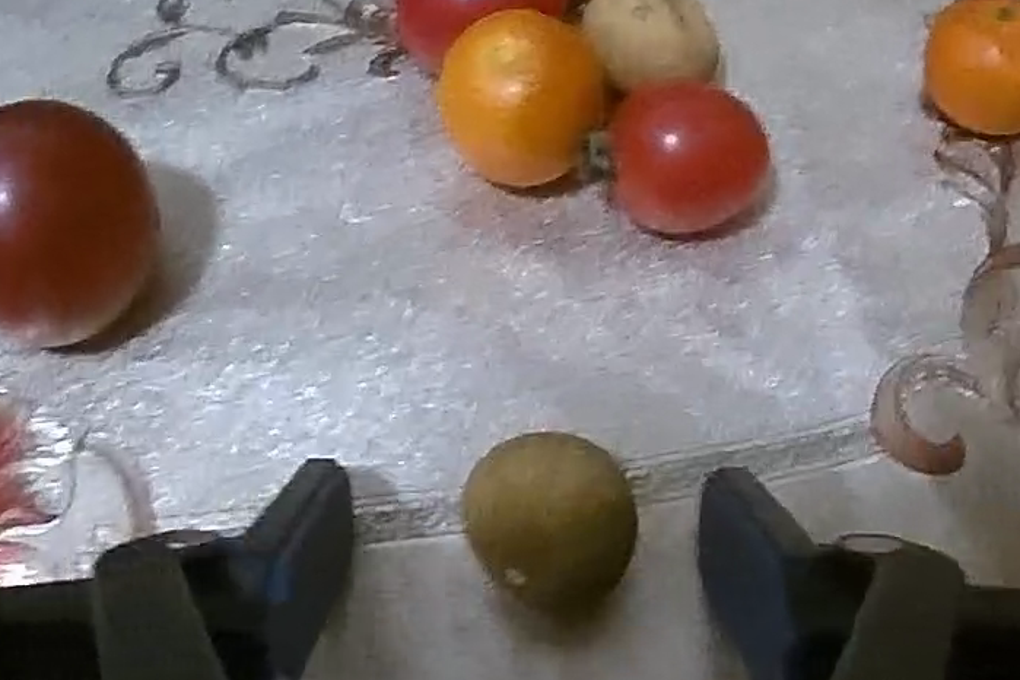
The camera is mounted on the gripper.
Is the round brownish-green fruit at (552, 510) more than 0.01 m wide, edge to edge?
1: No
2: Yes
2: Yes

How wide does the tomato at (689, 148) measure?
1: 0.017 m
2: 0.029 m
2: 0.029 m

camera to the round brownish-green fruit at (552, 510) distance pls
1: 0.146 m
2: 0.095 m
1: 0.146 m

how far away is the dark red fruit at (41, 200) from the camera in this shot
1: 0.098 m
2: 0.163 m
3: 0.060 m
2: 0.163 m

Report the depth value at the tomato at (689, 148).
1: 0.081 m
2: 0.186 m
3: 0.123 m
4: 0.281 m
2: 0.186 m

